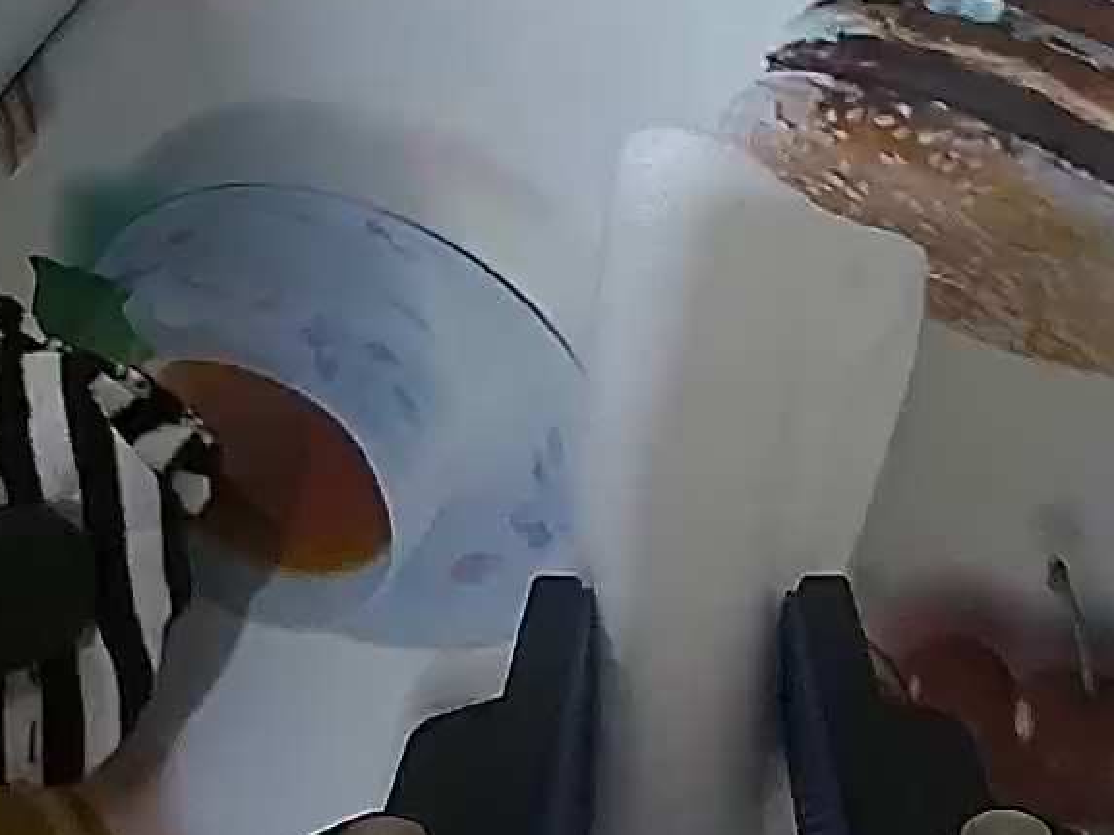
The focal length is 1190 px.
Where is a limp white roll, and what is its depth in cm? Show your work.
Position in the image: (753, 375)
Edge pixels: (580, 542), (840, 573)
Apparent size = √((840 - 580)² + (573 - 542)²) = 262 px
Real size ≈ 3.0 cm
Depth = focal length × real size / apparent size = 1190 × 3.0 / 262 = 13.6 cm
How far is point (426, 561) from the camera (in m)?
0.15
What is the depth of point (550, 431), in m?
0.16
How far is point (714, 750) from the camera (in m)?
0.12
